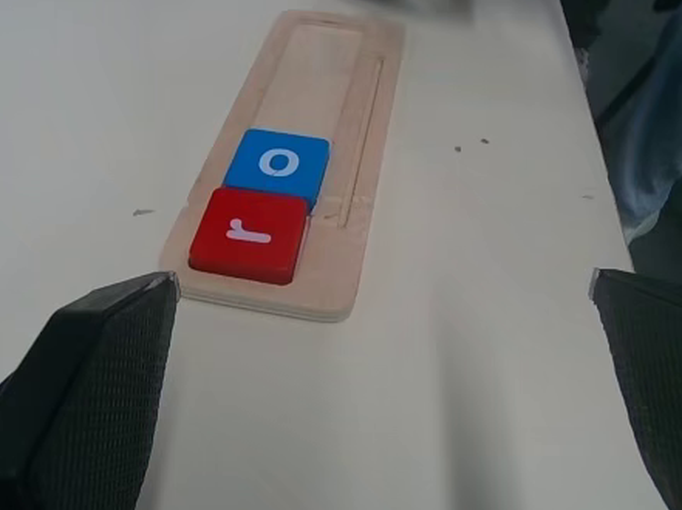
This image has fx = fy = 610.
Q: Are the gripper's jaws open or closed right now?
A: The gripper is open, with its two dark fingers spread wide apart.
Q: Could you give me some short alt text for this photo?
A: A wooden tray holding a red and a blue letter tile sits on a white table, seen between two dark gripper fingers.
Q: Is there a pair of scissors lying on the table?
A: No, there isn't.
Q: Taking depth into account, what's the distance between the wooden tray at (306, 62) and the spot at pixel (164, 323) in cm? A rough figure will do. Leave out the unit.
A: 21
